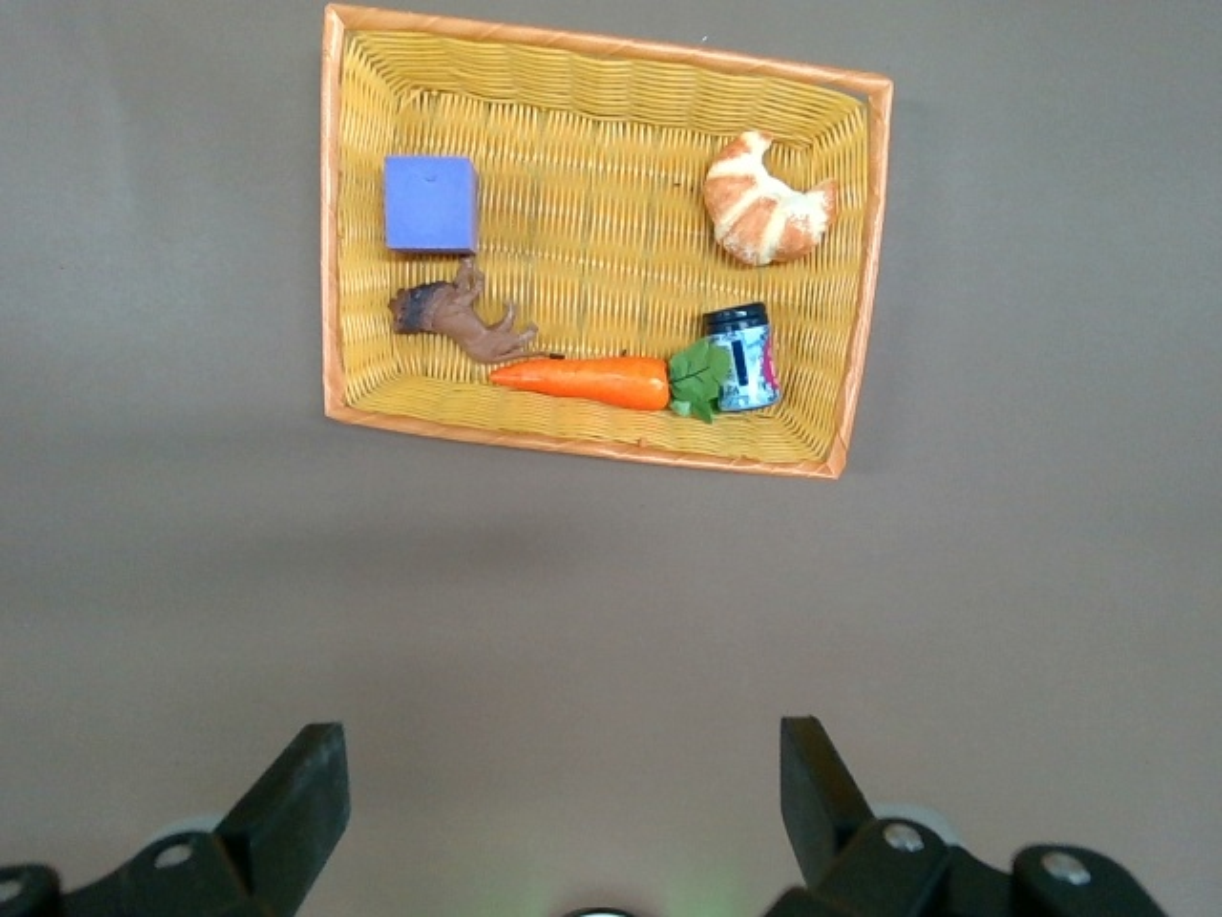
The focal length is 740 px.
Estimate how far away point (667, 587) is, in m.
0.631
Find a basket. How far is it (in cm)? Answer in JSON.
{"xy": [592, 134], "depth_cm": 56.8}
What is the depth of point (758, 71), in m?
0.501
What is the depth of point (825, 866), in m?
0.115
